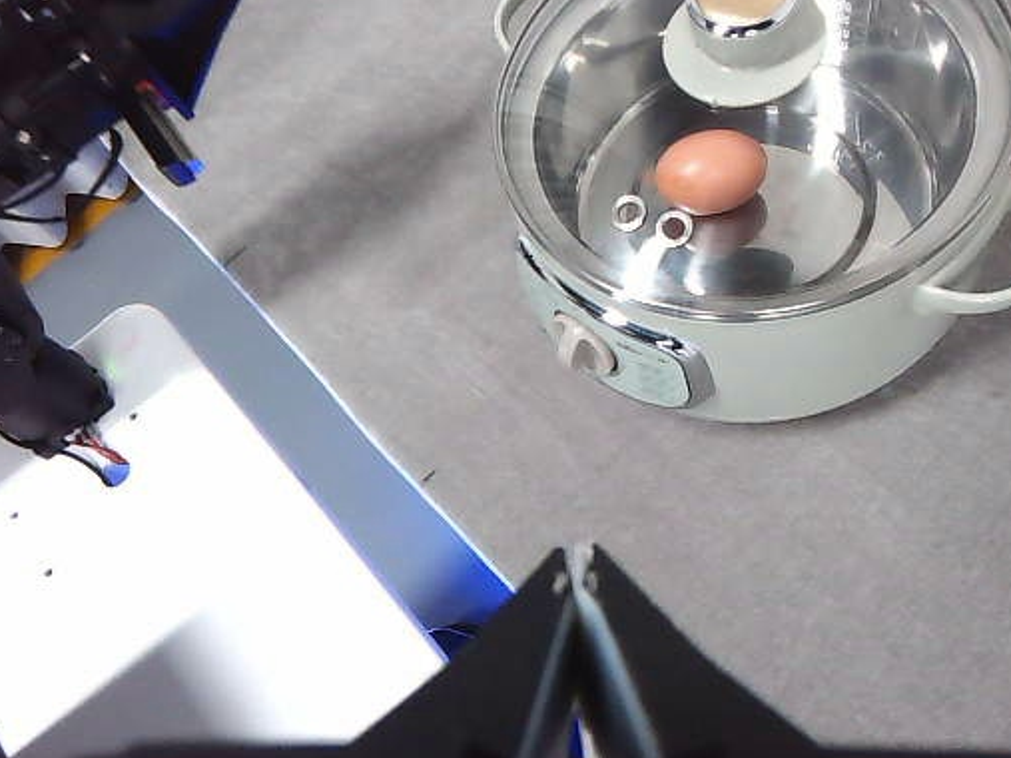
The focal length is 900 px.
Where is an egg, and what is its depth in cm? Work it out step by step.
Position in the image: (710, 170)
Endpoints: (655, 172), (764, 172)
Size in the image = 764 − 655 = 109 px
Real size ≈ 5.3 cm
Distance = focal length × real size / size in the image = 900 × 5.3 / 109 = 43.8 cm
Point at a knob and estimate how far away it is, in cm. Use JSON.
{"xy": [583, 350], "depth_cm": 44.4}
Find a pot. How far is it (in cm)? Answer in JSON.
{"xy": [794, 300], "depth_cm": 37.3}
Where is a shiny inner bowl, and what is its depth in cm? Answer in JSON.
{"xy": [892, 144], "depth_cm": 48.7}
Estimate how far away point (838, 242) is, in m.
0.50
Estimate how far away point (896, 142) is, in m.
0.48
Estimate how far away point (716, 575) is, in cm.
46.9
